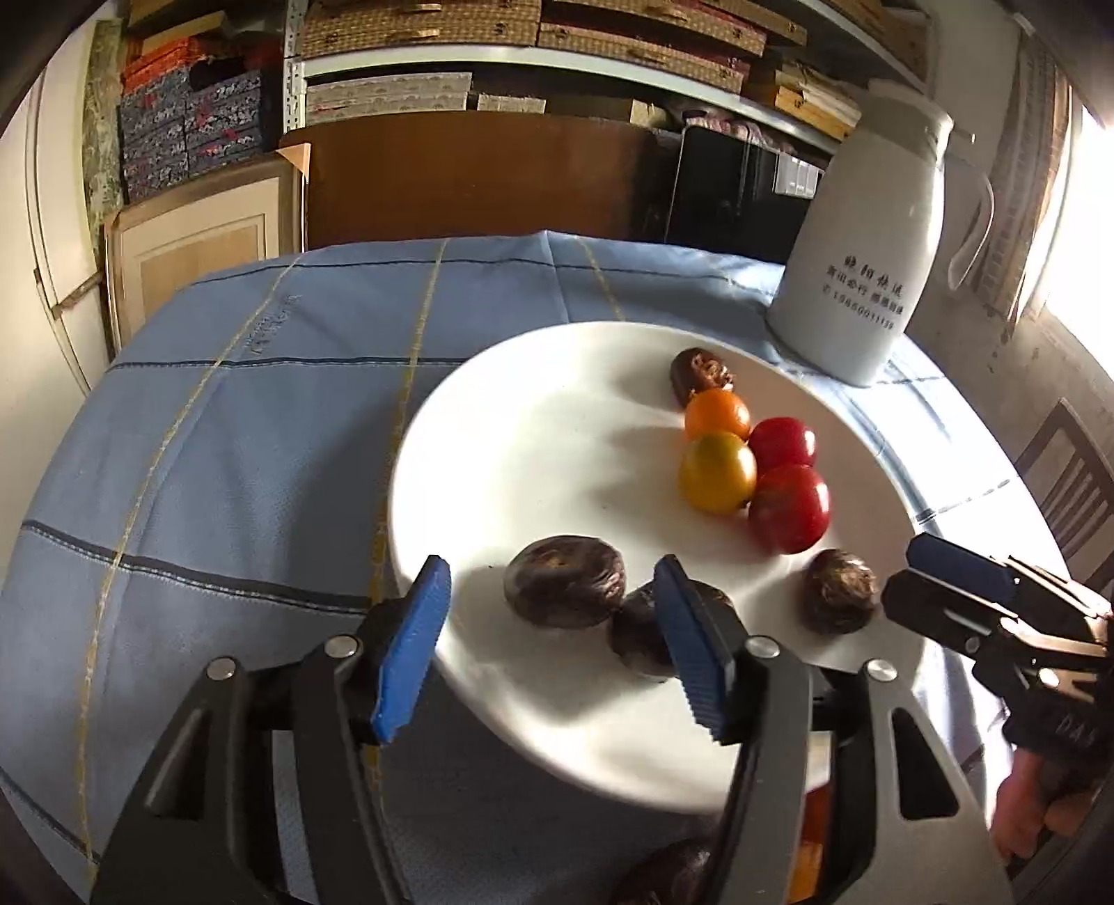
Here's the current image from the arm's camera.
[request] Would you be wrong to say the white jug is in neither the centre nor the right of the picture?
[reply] Yes
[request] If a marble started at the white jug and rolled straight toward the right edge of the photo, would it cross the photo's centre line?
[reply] No
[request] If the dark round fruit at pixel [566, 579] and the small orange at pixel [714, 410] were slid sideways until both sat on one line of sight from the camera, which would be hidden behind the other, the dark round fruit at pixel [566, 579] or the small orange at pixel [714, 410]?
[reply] The small orange
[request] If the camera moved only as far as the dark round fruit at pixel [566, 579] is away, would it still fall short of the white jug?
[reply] Yes
